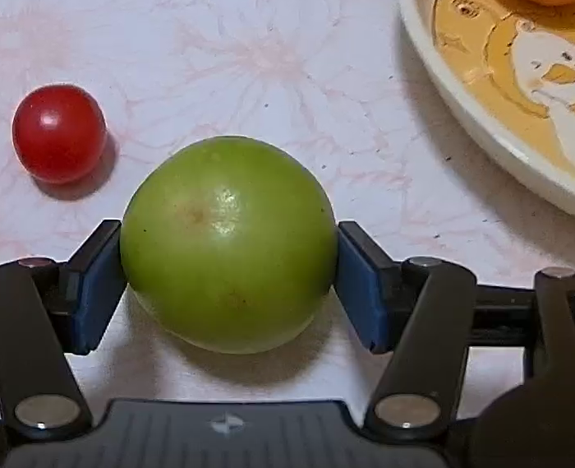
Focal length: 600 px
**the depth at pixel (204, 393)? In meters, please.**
Looks like 0.165 meters.

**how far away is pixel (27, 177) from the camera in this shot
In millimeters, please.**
The camera is 197 millimeters from pixel (27, 177).

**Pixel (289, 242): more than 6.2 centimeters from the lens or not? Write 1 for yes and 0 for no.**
1

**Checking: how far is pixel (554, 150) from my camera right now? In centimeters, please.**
It's roughly 20.2 centimeters from the lens.

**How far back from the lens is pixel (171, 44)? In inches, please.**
It's about 9.0 inches away.

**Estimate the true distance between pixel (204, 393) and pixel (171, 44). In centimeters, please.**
~13.6 centimeters

